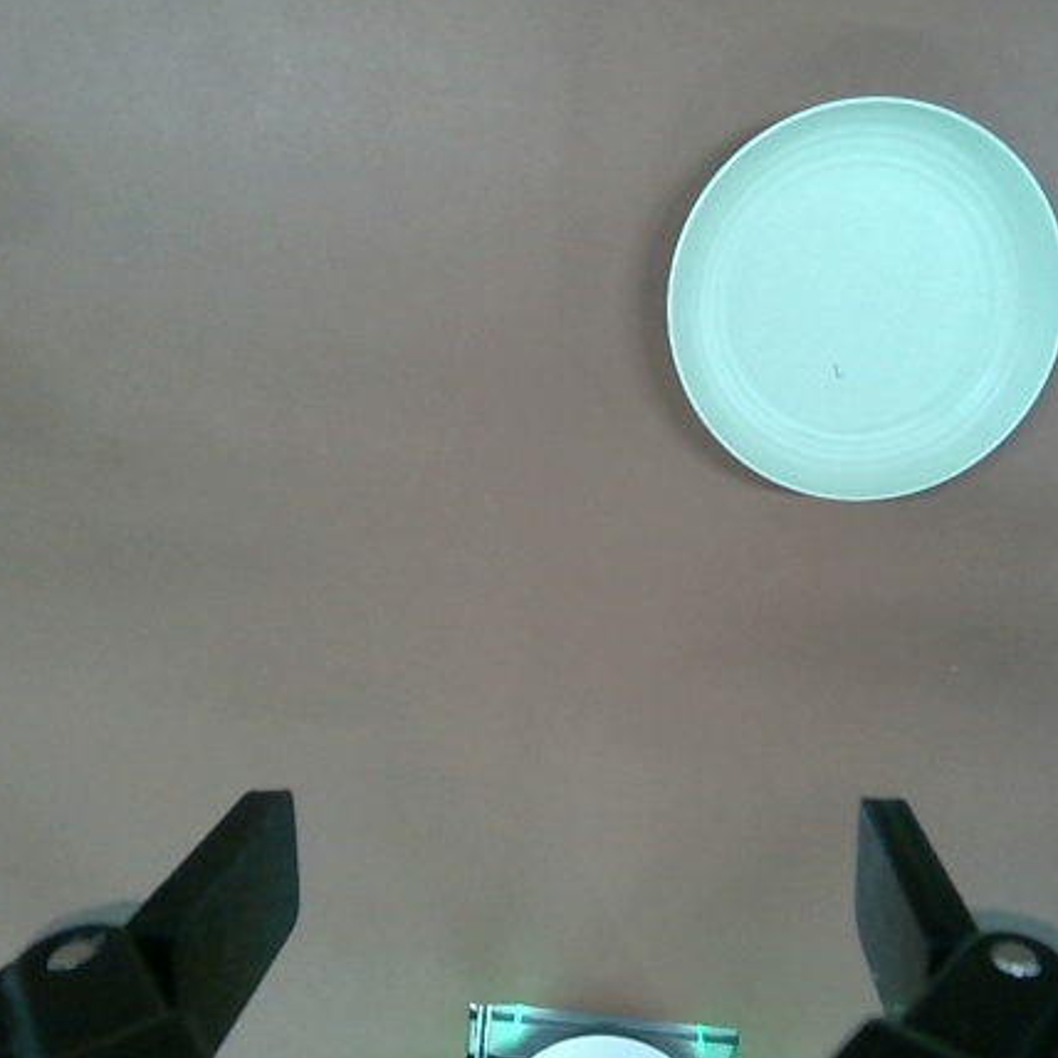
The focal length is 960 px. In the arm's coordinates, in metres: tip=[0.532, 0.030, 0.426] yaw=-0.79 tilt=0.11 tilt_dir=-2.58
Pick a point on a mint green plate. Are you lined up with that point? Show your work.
Mint green plate: at (871, 268)
Spot straight below the gripper: (639, 416)
Error right in the image ≈ 0.135 m
Error up in the image ≈ 0.087 m
Image right, in the arm's axes = (cos(yaw), sin(yaw)) = (cos(-0.79), sin(-0.79)) = (0.704, -0.710)
Image up, in the arm's axes = (-sin(yaw), cos(yaw)) = (0.710, 0.704)
Move = error right × image right + error up × image up = 0.135 × (0.704, -0.710) + 0.087 × (0.710, 0.704) = (0.157, -0.035) m
New position = tip + move = (0.532, 0.030) + (0.157, -0.035) = (0.689, -0.005) m
Distance to move = √(0.157² + (-0.035)²) = 0.161 m
Lined up (within 0.02 m)? 0.161 ≥ 0.02, so no
